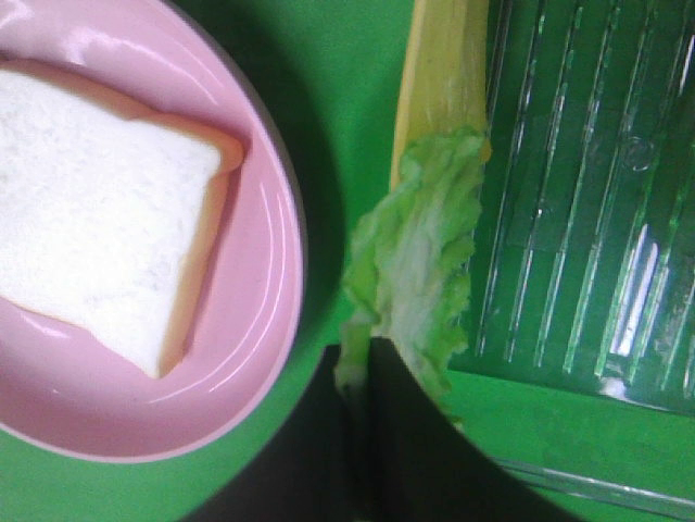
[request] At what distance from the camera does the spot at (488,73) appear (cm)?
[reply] 19.2 centimeters.
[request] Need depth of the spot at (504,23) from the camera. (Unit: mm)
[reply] The spot at (504,23) sits about 187 millimeters away.
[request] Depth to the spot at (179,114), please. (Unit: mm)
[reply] Its depth is about 214 millimeters.
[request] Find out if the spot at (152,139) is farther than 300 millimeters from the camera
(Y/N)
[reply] N.
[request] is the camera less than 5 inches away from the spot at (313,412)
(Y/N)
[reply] Y.
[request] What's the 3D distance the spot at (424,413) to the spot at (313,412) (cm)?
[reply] I'd say 1.8 centimeters.
